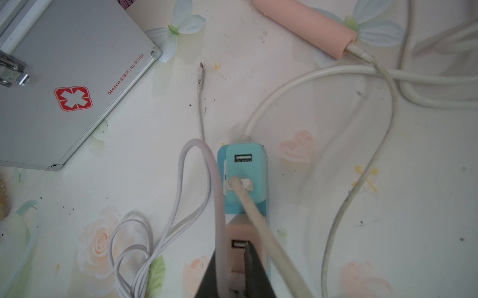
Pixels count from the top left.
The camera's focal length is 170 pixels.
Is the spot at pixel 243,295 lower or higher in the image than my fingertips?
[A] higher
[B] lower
B
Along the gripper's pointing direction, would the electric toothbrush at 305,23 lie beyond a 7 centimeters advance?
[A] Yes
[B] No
A
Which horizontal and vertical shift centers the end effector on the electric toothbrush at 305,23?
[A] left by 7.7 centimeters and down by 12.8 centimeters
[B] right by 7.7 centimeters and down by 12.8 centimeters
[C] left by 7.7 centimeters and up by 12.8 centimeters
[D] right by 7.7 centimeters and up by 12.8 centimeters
D
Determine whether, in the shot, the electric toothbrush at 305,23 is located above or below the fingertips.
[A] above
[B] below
A
